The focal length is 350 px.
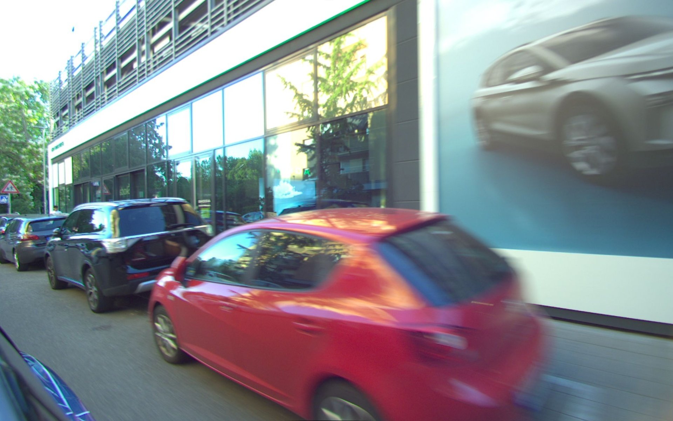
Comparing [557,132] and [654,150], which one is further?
[557,132]

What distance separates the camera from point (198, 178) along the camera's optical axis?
33.3ft

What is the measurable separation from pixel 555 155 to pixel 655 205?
1.04m

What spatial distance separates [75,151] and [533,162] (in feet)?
72.7

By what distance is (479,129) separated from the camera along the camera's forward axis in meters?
4.70

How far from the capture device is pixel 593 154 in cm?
389

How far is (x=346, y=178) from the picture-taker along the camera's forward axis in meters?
25.2

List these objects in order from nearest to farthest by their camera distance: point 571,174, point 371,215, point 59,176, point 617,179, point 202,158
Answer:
point 371,215 → point 617,179 → point 571,174 → point 202,158 → point 59,176

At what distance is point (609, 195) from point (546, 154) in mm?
767

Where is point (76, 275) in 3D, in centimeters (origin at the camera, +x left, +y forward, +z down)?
(531, 729, 134)

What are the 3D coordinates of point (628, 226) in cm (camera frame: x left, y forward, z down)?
(-315, 370, 18)

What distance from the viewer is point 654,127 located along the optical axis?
11.7 feet

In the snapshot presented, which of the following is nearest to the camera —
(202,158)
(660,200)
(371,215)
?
(371,215)

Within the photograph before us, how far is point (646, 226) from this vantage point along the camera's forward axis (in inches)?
142

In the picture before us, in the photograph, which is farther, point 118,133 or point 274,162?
point 274,162

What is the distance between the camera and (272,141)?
129 ft

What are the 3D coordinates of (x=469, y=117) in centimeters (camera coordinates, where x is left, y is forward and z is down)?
(-192, 487, -125)

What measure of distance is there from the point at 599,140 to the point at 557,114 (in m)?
0.52

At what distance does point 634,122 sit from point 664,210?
3.00 feet

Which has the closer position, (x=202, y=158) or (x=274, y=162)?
(x=202, y=158)

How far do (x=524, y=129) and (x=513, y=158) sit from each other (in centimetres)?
36

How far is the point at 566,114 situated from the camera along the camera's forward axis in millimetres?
4017

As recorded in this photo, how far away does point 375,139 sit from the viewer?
2401 centimetres
